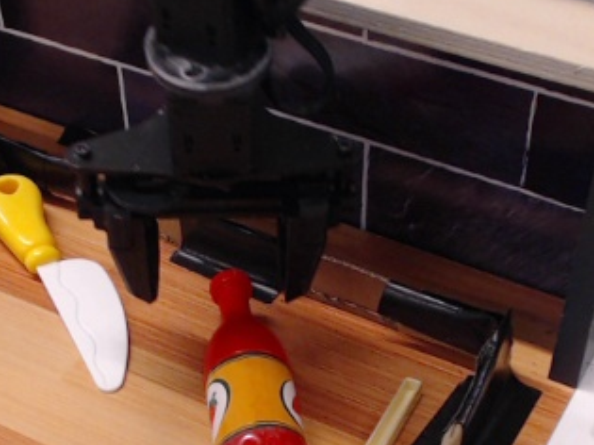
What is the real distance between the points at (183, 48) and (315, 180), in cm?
7.5
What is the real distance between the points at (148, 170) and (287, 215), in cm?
5.3
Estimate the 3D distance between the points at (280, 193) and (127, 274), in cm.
6.6
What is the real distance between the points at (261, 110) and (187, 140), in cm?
4.3
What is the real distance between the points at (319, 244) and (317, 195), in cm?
2.0
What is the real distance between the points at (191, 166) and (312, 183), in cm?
4.5
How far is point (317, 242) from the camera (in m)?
0.419
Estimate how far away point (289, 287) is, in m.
0.441
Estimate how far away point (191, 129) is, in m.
0.378
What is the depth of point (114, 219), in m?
0.406
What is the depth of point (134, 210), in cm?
40.8
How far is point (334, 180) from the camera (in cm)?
41.1
